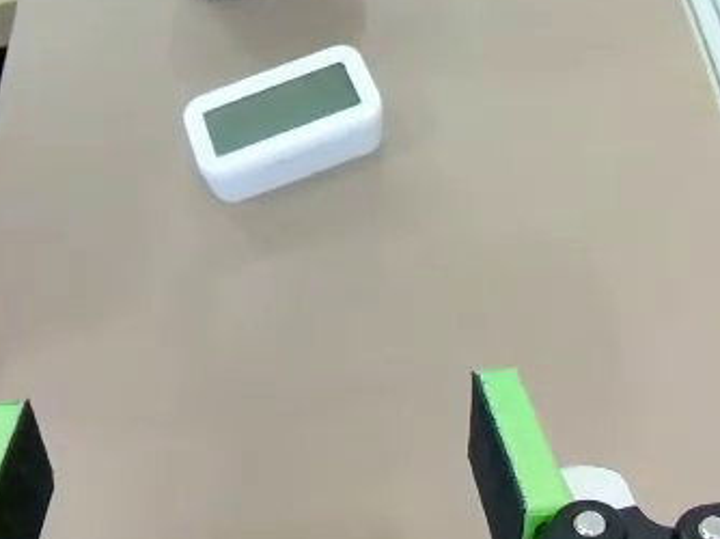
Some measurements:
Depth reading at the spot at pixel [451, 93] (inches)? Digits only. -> 23.1
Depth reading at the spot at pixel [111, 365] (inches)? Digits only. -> 20.8
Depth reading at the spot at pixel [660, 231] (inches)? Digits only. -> 21.0
